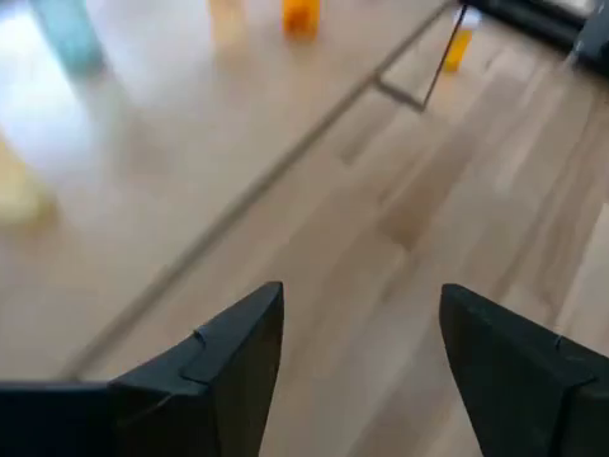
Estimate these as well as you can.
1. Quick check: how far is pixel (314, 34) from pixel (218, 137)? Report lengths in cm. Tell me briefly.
Approximately 10.1 cm.
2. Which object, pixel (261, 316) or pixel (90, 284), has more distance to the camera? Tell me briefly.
Probably pixel (90, 284).
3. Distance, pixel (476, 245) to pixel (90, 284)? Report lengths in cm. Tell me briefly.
Somewhere around 30.2 cm.
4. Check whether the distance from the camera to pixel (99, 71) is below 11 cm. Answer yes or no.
No.
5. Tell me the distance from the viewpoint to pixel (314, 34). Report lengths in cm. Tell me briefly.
Pixel (314, 34) sits about 25.9 cm away.
